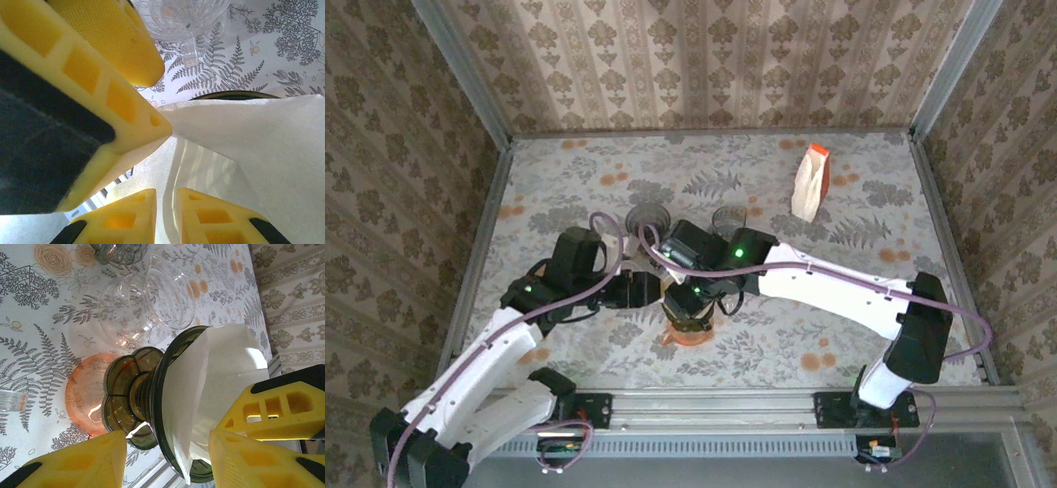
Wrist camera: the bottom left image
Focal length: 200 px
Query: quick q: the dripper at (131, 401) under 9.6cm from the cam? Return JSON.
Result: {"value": false}
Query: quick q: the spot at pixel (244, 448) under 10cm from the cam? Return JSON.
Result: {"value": true}
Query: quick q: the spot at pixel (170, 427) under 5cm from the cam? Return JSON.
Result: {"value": false}
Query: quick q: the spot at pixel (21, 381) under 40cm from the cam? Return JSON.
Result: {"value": true}
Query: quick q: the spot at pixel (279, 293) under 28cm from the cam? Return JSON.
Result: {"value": false}
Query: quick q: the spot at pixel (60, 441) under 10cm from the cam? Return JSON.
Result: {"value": false}
